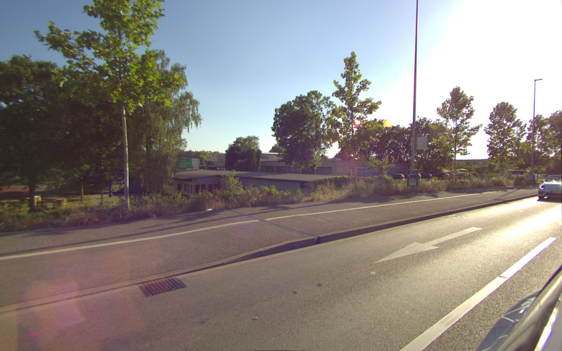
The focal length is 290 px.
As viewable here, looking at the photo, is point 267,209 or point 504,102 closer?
point 267,209

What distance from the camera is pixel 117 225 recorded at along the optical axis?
22.3 ft

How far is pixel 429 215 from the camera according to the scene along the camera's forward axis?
30.7ft

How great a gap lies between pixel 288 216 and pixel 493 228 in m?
5.29

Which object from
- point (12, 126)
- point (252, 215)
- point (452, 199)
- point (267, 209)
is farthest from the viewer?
point (12, 126)

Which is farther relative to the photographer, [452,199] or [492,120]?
[492,120]

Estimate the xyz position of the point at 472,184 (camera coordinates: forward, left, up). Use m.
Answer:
(23.50, -15.79, -0.96)

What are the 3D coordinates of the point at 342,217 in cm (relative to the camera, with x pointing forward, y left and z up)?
(825, -185, -124)

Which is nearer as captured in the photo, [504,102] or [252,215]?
[252,215]

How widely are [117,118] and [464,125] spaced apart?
33493 millimetres

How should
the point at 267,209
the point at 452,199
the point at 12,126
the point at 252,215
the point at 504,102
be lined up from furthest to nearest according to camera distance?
the point at 504,102
the point at 12,126
the point at 452,199
the point at 267,209
the point at 252,215

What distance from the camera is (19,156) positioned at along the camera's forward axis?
24.7 m

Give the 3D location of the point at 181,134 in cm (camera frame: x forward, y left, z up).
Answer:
(3382, 1121, 422)

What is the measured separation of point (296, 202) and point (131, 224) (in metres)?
5.65

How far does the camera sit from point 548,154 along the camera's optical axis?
37.8m

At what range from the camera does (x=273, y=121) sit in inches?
1834

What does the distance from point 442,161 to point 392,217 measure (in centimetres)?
7622

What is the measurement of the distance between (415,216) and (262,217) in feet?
15.4

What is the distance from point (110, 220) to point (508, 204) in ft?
52.7

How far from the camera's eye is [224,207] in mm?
9594

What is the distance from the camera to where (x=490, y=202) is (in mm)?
13082

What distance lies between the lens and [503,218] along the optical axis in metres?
9.00

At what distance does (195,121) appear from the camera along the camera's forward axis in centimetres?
3645
